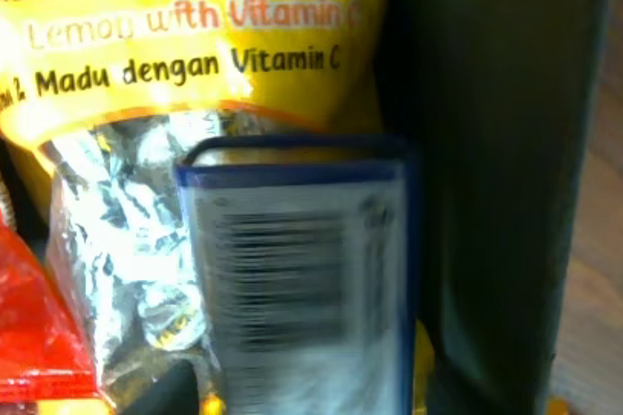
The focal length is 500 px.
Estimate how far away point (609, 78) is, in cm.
14.1
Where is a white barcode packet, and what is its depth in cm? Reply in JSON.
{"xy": [302, 222], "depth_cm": 7.4}
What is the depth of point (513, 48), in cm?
7.3
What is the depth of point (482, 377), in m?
0.10
